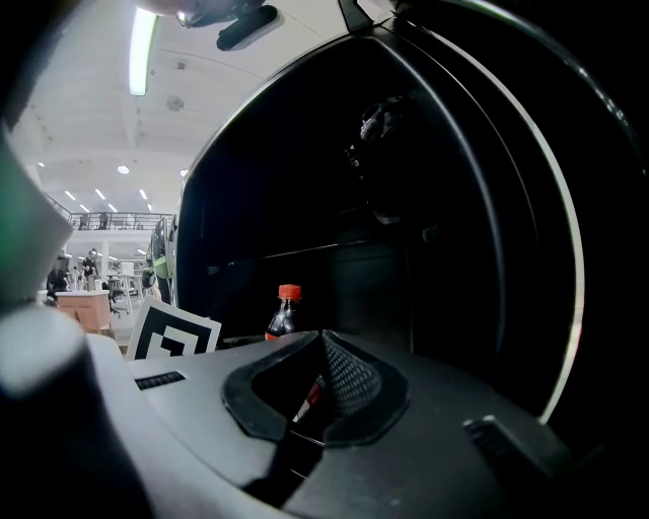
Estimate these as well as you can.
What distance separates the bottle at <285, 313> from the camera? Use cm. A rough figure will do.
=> about 18 centimeters
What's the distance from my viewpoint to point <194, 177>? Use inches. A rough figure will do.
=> about 7 inches
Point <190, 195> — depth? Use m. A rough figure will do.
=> about 0.20 meters
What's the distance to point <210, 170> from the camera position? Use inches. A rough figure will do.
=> about 7 inches
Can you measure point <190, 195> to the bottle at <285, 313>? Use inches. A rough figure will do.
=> about 10 inches
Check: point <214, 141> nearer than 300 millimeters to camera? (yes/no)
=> yes
